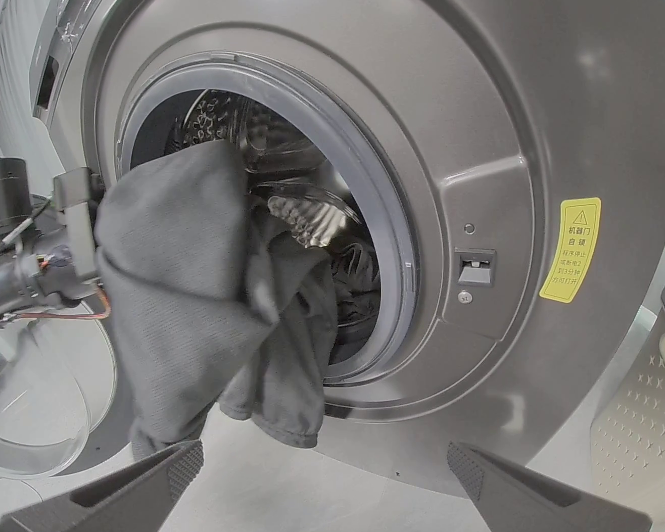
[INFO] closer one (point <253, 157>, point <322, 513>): point <322, 513>
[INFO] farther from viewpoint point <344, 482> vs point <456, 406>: point <344, 482>
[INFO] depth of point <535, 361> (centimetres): 13
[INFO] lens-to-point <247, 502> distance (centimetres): 39
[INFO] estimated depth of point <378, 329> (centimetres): 19
